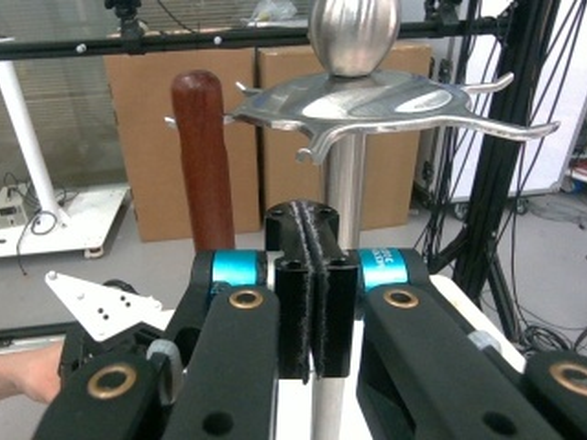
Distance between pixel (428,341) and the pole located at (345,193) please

approx. 0.11 m

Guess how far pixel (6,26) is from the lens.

approx. 2.08 m

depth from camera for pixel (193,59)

approx. 1.65 m

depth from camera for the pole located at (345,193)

approx. 0.17 m

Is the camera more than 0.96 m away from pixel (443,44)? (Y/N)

Y

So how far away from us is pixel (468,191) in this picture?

approx. 2.12 m

